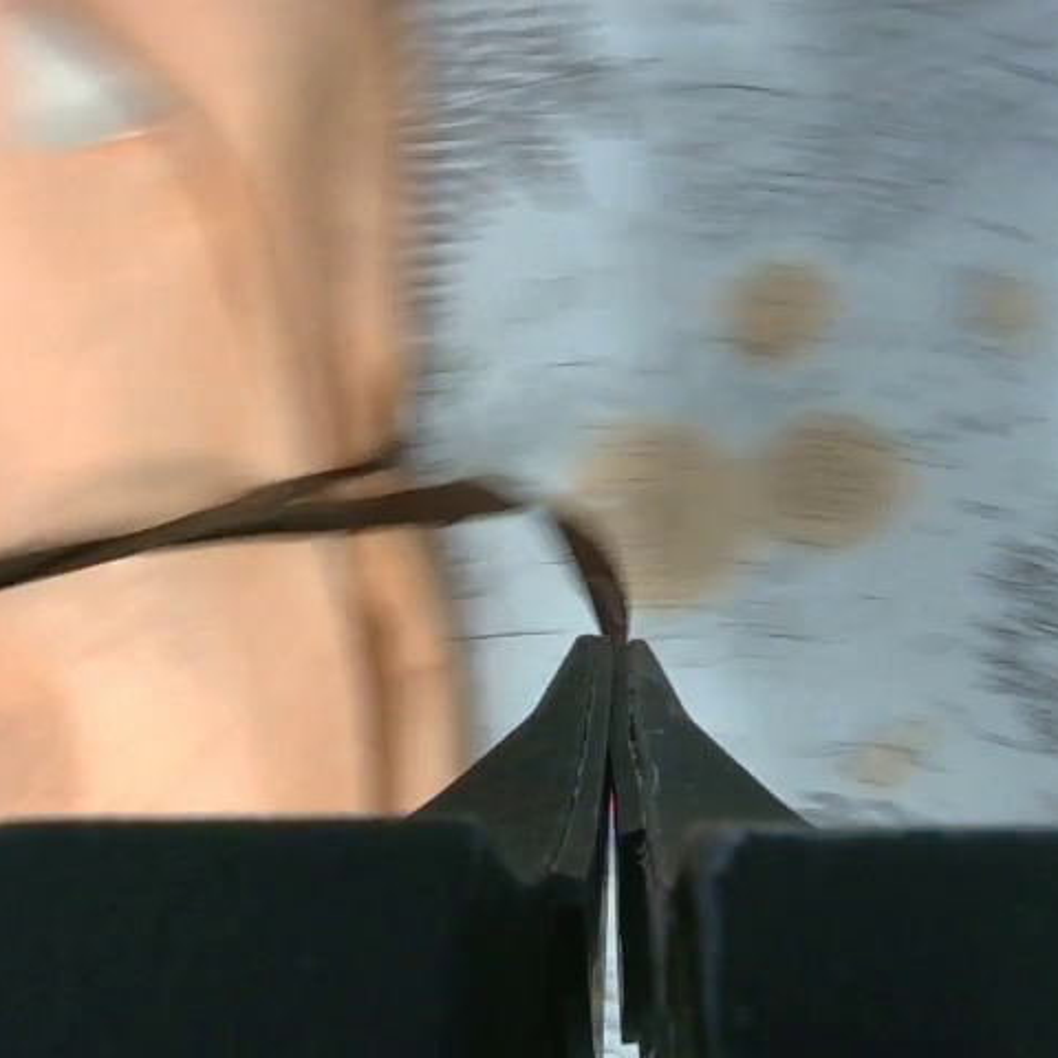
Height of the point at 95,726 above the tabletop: 3.1cm
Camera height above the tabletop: 21.0cm
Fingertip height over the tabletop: 7.7cm
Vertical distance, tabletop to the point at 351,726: 1.8cm
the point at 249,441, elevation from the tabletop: 2.8cm
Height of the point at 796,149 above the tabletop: 0.0cm
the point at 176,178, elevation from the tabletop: 4.2cm
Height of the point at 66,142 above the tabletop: 5.2cm
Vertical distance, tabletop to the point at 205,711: 2.6cm
